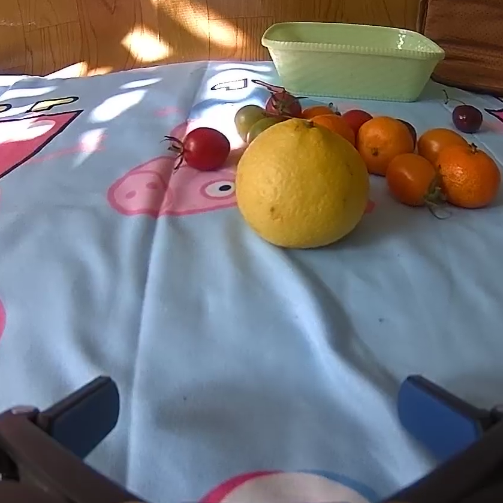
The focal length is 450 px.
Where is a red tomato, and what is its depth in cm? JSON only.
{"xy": [205, 147], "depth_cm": 27.1}
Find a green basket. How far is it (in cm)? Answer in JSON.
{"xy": [318, 58], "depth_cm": 35.6}
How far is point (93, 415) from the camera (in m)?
0.120
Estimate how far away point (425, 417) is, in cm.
12.1
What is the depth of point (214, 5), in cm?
49.8
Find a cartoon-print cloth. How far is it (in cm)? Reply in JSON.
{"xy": [21, 247], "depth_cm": 22.6}
